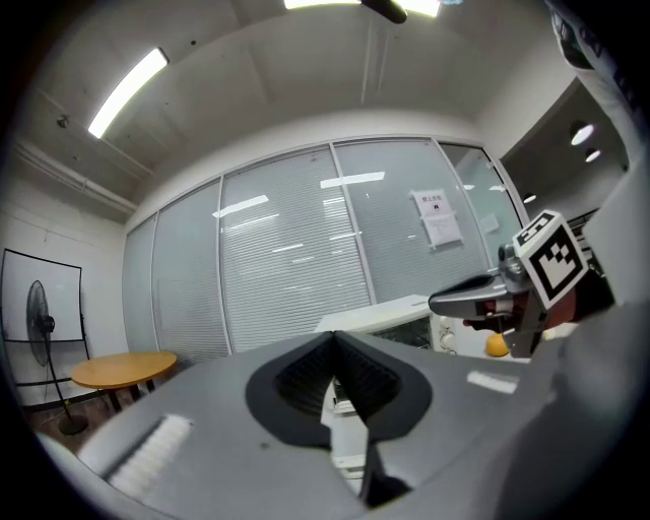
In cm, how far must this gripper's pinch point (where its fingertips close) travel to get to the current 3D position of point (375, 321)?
32.6

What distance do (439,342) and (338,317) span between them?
0.34m

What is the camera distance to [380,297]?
0.95m

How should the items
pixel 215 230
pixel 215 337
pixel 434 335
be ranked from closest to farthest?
pixel 434 335 → pixel 215 337 → pixel 215 230

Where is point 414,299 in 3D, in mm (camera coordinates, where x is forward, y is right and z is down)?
(514, 331, 152)

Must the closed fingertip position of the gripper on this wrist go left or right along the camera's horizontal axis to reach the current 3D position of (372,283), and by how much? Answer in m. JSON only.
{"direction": "right", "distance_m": 0.287}

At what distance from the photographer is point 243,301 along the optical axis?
3.294 feet

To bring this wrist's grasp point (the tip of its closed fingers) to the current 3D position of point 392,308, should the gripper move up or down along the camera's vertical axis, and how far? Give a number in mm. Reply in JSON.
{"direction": "down", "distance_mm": 117}

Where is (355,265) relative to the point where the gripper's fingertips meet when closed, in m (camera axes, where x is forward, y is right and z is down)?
(0.884, 0.189, -0.006)

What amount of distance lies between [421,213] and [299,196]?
942 millimetres

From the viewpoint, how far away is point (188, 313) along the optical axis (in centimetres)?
100.2

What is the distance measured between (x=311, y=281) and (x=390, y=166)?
1.13 meters

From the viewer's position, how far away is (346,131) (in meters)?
1.21

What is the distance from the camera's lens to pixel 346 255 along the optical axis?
101.1 centimetres

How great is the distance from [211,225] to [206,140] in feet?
4.68

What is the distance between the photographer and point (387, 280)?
0.96 m

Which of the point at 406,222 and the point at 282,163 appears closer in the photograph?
the point at 406,222

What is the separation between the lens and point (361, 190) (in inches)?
42.92

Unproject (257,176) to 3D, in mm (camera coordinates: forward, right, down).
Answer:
(1202, -611, -734)

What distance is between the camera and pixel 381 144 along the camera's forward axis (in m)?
1.16

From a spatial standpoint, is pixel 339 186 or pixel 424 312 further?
pixel 339 186

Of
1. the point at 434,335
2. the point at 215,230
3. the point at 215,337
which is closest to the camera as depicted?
the point at 434,335

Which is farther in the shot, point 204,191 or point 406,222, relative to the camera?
point 204,191

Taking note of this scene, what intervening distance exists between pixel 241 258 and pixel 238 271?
0.333 ft

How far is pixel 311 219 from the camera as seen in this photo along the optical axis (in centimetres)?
107.8

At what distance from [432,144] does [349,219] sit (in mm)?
1244

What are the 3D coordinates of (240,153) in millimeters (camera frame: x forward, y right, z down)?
(1272, -883, -1077)
